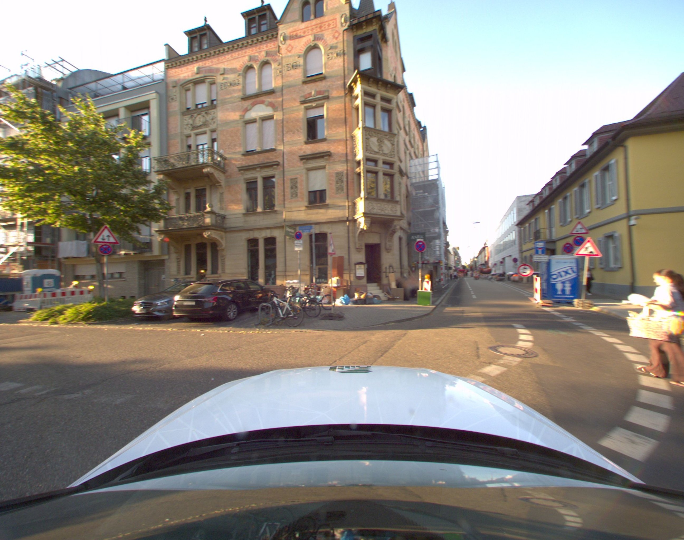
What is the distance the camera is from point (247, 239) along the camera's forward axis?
1603 cm

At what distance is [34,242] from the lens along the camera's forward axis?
19256mm

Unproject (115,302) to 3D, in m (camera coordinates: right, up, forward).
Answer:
(-10.28, -1.51, 11.37)

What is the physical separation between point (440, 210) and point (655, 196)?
10423 millimetres

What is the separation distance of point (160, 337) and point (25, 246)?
21786mm

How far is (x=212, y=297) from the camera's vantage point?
27.9 ft

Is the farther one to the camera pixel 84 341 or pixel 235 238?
pixel 235 238

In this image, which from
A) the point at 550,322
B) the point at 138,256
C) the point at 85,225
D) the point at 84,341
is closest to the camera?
the point at 84,341

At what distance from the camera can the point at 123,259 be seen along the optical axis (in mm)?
18464

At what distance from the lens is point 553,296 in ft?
39.9

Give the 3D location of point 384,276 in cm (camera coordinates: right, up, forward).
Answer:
(222, -47, 1491)

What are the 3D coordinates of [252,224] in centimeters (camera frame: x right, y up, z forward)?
(-585, 267, 1589)

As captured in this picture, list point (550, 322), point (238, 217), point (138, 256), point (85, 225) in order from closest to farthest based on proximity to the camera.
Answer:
point (550, 322) → point (85, 225) → point (238, 217) → point (138, 256)

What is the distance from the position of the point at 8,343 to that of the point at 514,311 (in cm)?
1585

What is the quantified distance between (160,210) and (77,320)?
207 inches

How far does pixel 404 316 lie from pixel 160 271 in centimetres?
1788

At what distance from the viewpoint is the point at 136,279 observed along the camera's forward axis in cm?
1825

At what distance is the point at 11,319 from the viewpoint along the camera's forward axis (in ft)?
37.8

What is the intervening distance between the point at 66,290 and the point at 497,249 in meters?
73.8

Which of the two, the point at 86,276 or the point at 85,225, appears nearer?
the point at 85,225

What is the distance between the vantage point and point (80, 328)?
29.3ft

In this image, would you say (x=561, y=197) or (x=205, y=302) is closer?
(x=205, y=302)

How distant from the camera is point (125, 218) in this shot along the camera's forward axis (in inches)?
428
